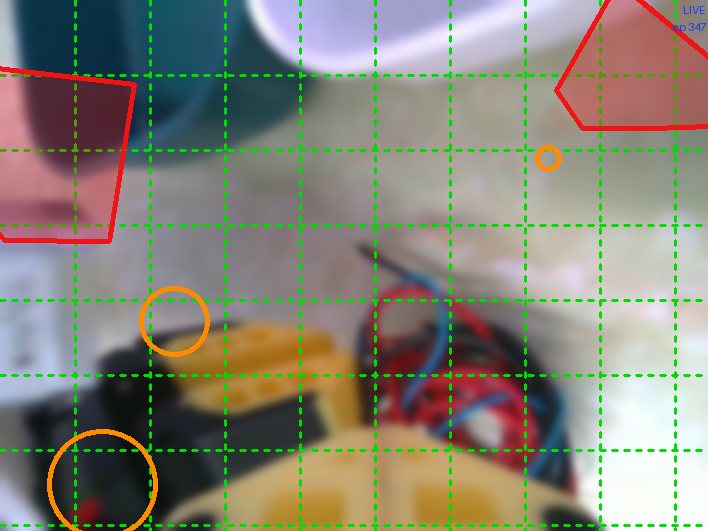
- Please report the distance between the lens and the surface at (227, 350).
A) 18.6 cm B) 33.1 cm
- A
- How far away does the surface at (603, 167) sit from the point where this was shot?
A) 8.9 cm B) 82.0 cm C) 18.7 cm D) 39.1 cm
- C
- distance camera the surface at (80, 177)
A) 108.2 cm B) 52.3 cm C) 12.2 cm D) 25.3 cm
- D
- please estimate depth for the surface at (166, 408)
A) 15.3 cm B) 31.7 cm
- A
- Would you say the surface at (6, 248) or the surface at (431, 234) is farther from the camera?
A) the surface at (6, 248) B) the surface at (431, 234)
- B
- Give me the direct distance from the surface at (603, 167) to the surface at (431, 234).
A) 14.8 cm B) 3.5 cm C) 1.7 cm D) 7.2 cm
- D
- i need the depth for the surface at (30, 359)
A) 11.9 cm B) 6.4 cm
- A
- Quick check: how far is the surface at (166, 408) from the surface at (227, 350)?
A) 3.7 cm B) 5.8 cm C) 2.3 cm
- A
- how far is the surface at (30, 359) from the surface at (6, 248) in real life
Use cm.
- 2.5 cm
